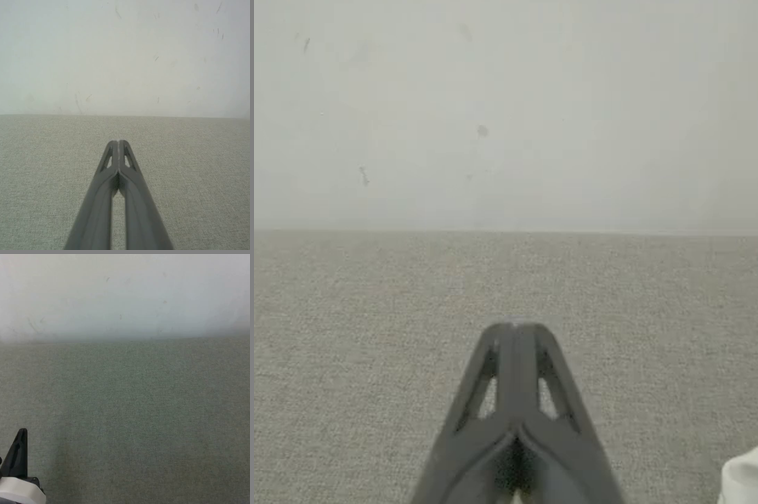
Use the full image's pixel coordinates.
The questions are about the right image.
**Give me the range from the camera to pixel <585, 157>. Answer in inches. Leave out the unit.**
23.1

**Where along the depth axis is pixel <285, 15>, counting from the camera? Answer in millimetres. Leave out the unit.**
551

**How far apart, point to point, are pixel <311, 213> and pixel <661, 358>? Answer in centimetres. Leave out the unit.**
46.9

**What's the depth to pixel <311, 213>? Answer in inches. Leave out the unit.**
26.5

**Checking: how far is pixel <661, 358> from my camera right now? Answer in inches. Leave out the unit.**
13.1

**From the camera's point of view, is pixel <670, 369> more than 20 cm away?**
Yes

